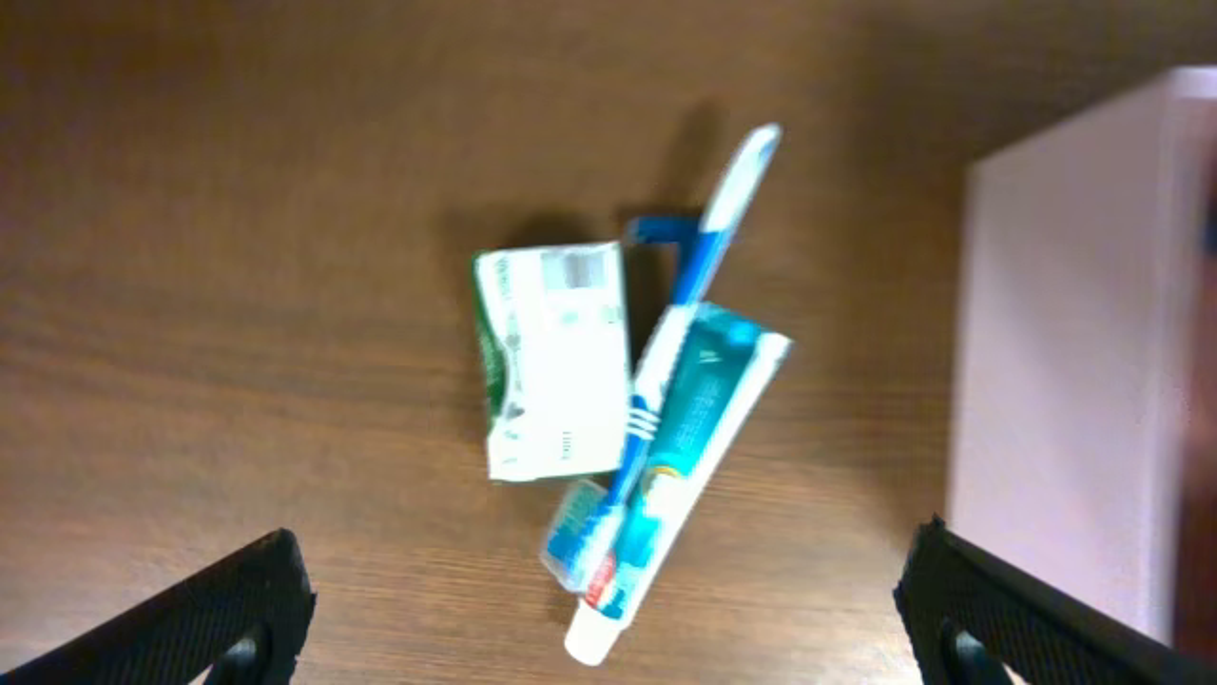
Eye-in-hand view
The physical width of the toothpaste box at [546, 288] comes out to 56 millimetres.
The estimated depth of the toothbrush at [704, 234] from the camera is 237 millimetres.
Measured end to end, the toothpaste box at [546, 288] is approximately 83 millimetres.
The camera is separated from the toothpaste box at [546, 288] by 225 millimetres.
